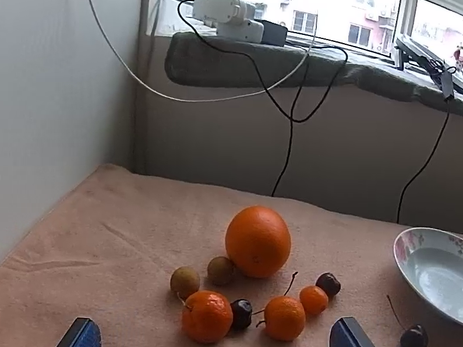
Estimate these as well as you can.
The breadth of the big orange at (256,235) is about 2.5 inches.
The segment joining the grey windowsill at (191,64) and the floral plate at (453,275) has a length of 19.6 inches.
